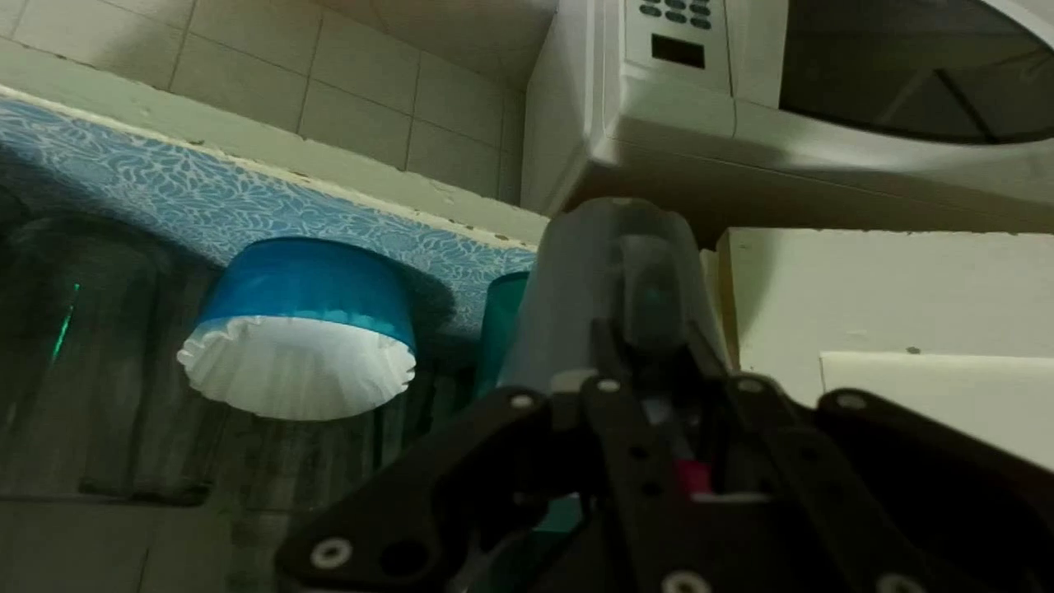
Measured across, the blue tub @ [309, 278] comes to 11 cm.
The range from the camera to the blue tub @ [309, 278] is 30 cm.
